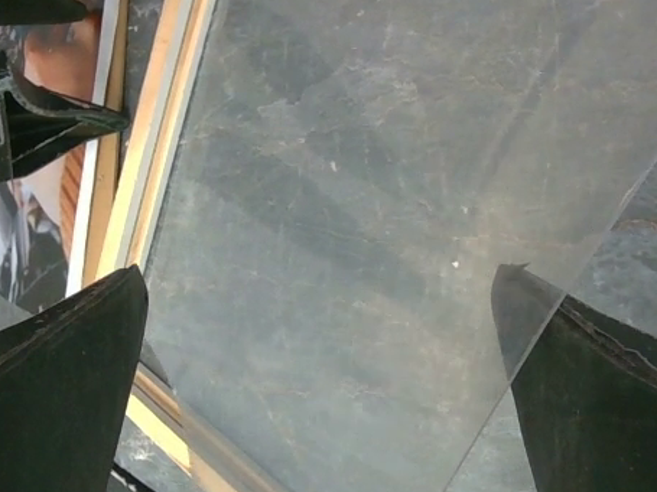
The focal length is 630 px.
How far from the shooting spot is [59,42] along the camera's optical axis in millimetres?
445

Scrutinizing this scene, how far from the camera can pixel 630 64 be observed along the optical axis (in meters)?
0.228

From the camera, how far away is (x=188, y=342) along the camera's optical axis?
1.238 ft

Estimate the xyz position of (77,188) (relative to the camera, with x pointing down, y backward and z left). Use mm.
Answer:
(-41, -434, 176)

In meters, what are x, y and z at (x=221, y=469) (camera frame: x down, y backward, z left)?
(0.127, -0.361, 0.061)

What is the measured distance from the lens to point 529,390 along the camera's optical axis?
5.01 inches

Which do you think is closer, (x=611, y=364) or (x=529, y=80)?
(x=611, y=364)

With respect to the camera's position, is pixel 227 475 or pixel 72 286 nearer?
pixel 227 475

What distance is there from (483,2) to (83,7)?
11.35 inches

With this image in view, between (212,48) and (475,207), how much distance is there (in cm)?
18.6

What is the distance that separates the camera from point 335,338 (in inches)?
12.31

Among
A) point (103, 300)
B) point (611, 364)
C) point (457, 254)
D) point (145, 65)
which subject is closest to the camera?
point (611, 364)

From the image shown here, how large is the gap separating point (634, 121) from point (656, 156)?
1.5 centimetres

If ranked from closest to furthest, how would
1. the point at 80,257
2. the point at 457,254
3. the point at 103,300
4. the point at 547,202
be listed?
the point at 103,300 → the point at 547,202 → the point at 457,254 → the point at 80,257

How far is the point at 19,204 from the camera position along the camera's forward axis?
18.94 inches

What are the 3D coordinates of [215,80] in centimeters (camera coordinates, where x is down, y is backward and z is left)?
(-9.6, -35.6, 6.5)

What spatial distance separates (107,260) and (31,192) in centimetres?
12.5

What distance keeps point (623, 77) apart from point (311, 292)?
0.173m

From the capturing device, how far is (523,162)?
253 millimetres

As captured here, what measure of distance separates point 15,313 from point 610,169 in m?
0.446

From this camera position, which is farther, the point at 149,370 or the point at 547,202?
the point at 149,370

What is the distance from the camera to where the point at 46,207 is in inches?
17.97

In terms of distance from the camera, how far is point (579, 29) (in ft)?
0.781
